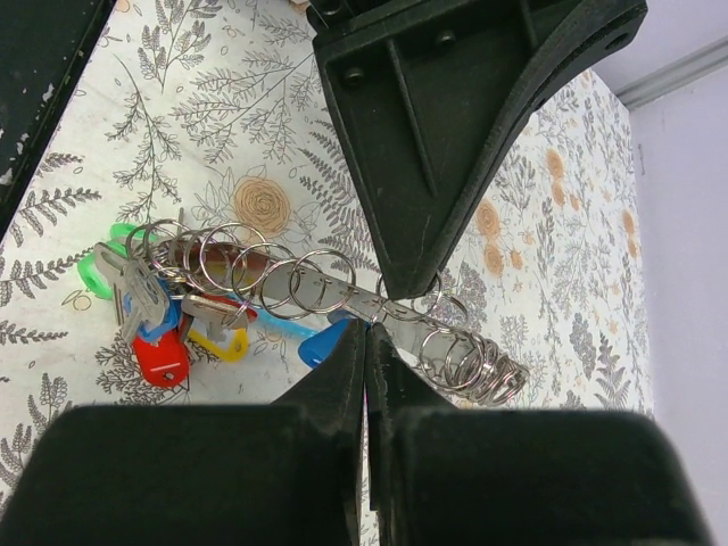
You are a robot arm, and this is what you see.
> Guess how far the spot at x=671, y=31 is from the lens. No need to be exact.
Its depth is about 0.67 meters.
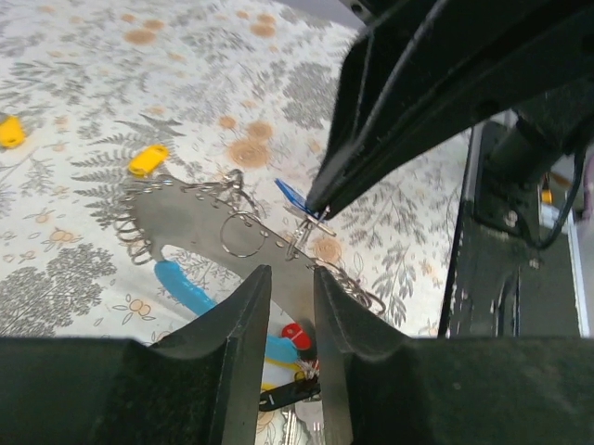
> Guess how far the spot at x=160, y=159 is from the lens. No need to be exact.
Its depth is about 0.36 meters.
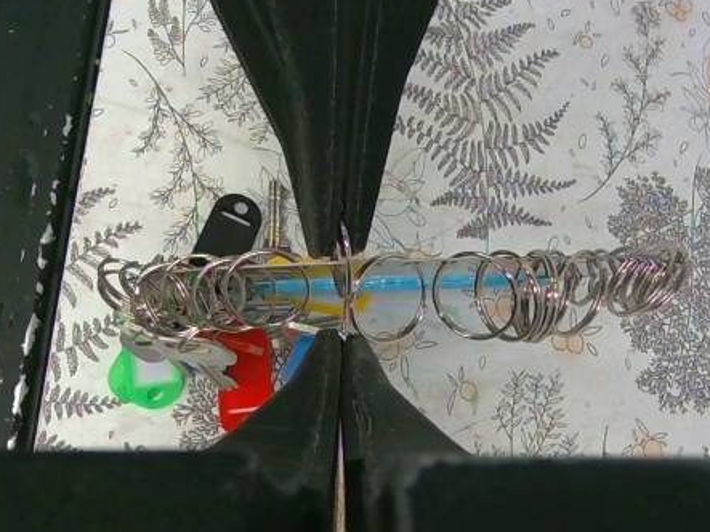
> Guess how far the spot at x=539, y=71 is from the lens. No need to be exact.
Its depth is about 0.32 meters.
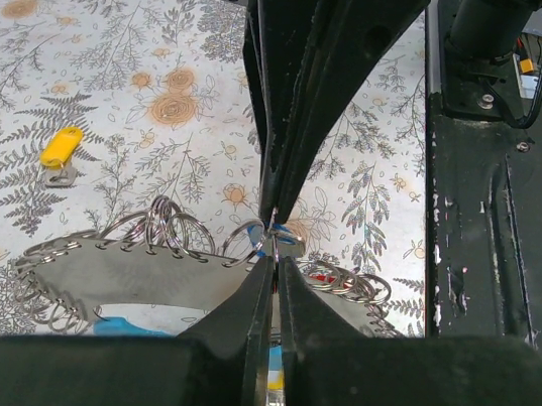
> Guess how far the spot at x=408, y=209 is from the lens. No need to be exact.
Its depth is about 0.31 meters.
